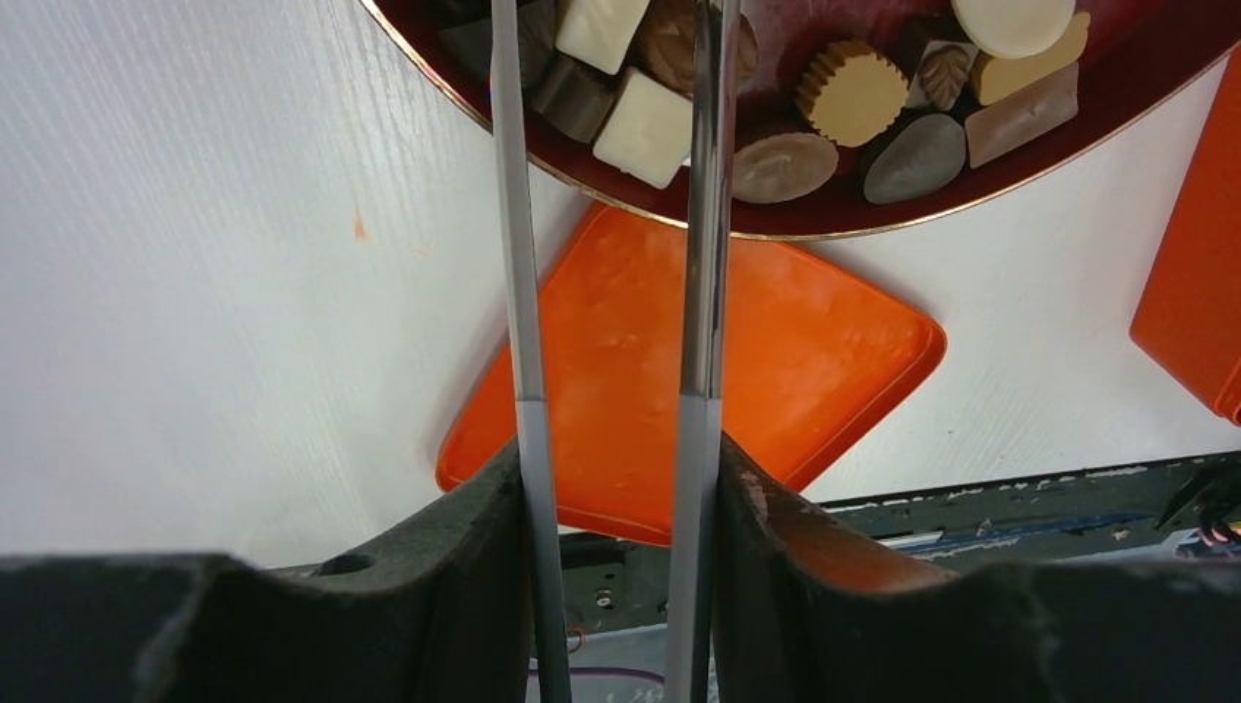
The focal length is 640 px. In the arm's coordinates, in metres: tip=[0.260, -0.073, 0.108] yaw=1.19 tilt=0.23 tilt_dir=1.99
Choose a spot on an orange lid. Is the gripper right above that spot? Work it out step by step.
Orange lid: at (833, 347)
Where the gripper would land: (621, 432)
Gap right in the picture ~ 0.112 m
Gap up in the picture ~ -0.075 m (measured in the arm's xy plane; from this camera angle, the point appears above the landing spot)
Picture right, in the arm's axes = (cos(yaw), sin(yaw)) = (cos(1.19), sin(1.19)) = (0.372, 0.928)
Picture up, in the arm's axes = (-sin(yaw), cos(yaw)) = (-0.928, 0.372)
Move = gap right * picture right + gap up * picture up = 0.112 * (0.372, 0.928) + (-0.075) * (-0.928, 0.372) = (0.111, 0.076) m
New position = tip + move = (0.260, -0.073) + (0.111, 0.076) = (0.371, 0.003) m
Distance to move = sqrt(0.111**2 + 0.076**2) = 0.135 m
Lined up (within 0.02 m)? 0.135 >= 0.02, so no
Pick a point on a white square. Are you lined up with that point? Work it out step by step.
White square: at (644, 139)
Where the gripper would land: (621, 432)
Gap right in the picture ~ 0.020 m
Gap up in the picture ~ 0.037 m
Picture right, in the arm's axes = (cos(yaw), sin(yaw)) = (cos(1.19), sin(1.19)) = (0.372, 0.928)
Picture up, in the arm's axes = (-sin(yaw), cos(yaw)) = (-0.928, 0.372)
Move = gap right * picture right + gap up * picture up = 0.020 * (0.372, 0.928) + 0.037 * (-0.928, 0.372) = (-0.027, 0.032) m
New position = tip + move = (0.260, -0.073) + (-0.027, 0.032) = (0.233, -0.041) m
Distance to move = sqrt((-0.027)**2 + 0.032**2) = 0.042 m
Lined up (within 0.02 m)? 0.042 >= 0.02, so no
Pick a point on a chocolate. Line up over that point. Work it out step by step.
Chocolate: at (1006, 125)
Where the gripper would land: (621, 432)
Gap right in the picture ~ 0.140 m
Gap up in the picture ~ 0.033 m
Picture right, in the arm's axes = (cos(yaw), sin(yaw)) = (cos(1.19), sin(1.19)) = (0.372, 0.928)
Picture up, in the arm's axes = (-sin(yaw), cos(yaw)) = (-0.928, 0.372)
Move = gap right * picture right + gap up * picture up = 0.140 * (0.372, 0.928) + 0.033 * (-0.928, 0.372) = (0.021, 0.142) m
New position = tip + move = (0.260, -0.073) + (0.021, 0.142) = (0.281, 0.069) m
Distance to move = sqrt(0.021**2 + 0.142**2) = 0.144 m
Lined up to begin with (within 0.02 m)? 0.144 >= 0.02, so no
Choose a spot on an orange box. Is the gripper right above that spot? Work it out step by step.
Orange box: at (1187, 321)
Where the gripper would land: (621, 432)
Gap right in the picture ~ 0.269 m
Gap up in the picture ~ -0.064 m (measured in the arm's xy plane; from this camera angle, the point appears above the landing spot)
Picture right, in the arm's axes = (cos(yaw), sin(yaw)) = (cos(1.19), sin(1.19)) = (0.372, 0.928)
Picture up, in the arm's axes = (-sin(yaw), cos(yaw)) = (-0.928, 0.372)
Move = gap right * picture right + gap up * picture up = 0.269 * (0.372, 0.928) + (-0.064) * (-0.928, 0.372) = (0.159, 0.226) m
New position = tip + move = (0.260, -0.073) + (0.159, 0.226) = (0.419, 0.153) m
Distance to move = sqrt(0.159**2 + 0.226**2) = 0.276 m
Lined up (within 0.02 m)? 0.276 >= 0.02, so no
